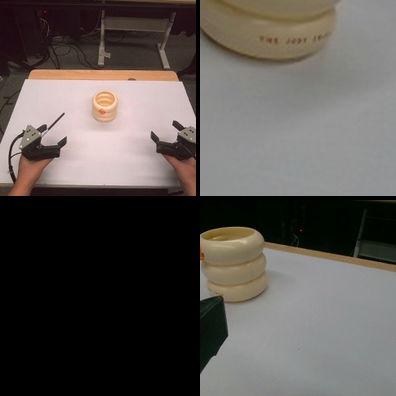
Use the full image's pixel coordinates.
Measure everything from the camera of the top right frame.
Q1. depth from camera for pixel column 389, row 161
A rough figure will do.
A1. Depth: 26 cm.

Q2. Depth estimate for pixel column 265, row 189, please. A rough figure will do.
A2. I'd estimate 22 cm.

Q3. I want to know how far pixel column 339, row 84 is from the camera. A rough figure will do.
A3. That's 30 cm.

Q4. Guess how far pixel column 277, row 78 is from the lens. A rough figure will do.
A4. Approximately 29 cm.

